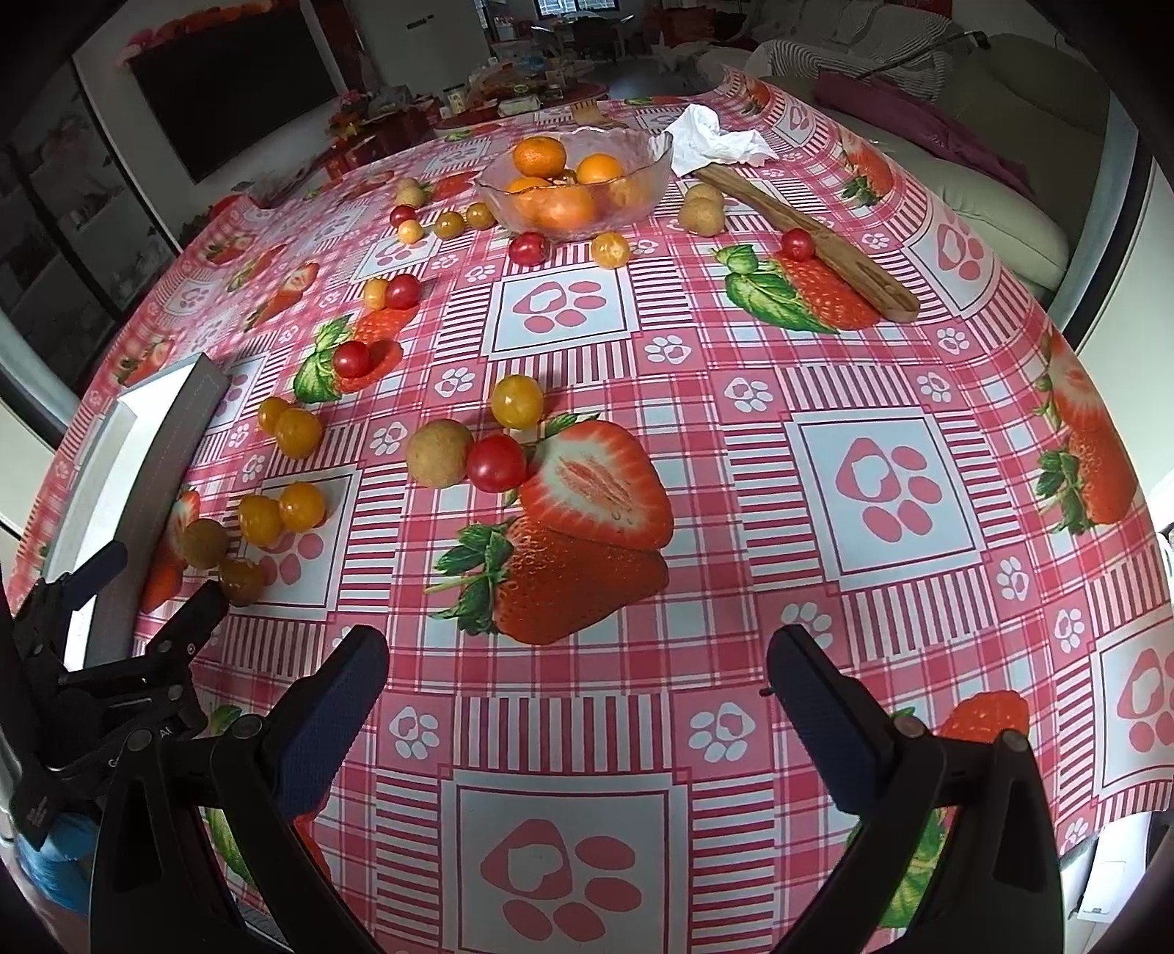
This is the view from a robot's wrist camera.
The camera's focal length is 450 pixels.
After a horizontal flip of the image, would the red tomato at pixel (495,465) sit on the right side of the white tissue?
yes
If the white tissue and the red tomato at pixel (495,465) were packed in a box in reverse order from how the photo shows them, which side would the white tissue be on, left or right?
left
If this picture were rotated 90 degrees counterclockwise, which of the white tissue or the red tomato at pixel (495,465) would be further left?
the white tissue
